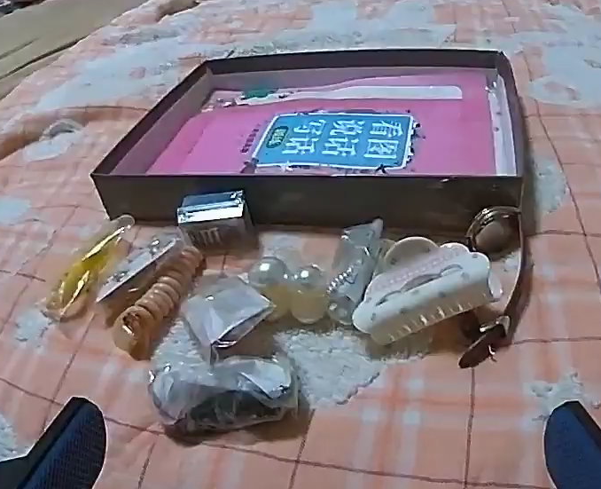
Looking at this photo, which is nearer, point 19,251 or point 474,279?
point 474,279

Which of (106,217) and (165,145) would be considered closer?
(106,217)

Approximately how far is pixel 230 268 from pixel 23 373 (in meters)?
0.151

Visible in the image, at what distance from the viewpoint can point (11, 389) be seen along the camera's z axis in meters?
0.299

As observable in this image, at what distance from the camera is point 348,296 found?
11.31 inches

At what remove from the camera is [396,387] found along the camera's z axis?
0.857 feet

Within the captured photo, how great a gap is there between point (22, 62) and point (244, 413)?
921mm

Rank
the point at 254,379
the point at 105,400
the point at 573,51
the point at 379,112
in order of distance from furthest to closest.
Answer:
the point at 573,51 > the point at 379,112 > the point at 105,400 > the point at 254,379

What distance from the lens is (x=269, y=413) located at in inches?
9.80

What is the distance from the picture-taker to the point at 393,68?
1.650 ft

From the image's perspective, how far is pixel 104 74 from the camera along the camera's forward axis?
69.3 centimetres

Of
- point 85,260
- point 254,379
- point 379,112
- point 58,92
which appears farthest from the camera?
point 58,92

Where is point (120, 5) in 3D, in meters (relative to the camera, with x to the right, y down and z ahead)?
(-0.416, -0.544, 1.113)

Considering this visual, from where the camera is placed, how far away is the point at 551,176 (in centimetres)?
35.3

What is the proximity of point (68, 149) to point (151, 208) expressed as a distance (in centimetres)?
19.9

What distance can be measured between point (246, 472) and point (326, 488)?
0.039 m

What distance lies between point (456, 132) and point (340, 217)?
14.8 cm

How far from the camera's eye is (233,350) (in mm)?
298

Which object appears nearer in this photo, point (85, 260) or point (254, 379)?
point (254, 379)

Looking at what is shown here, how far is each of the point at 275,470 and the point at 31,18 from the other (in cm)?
151.1

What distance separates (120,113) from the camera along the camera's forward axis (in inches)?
21.26

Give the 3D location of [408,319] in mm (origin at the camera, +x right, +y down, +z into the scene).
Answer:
(54, 38, 270)

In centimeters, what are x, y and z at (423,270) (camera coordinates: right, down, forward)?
(6.3, 1.3, 27.5)
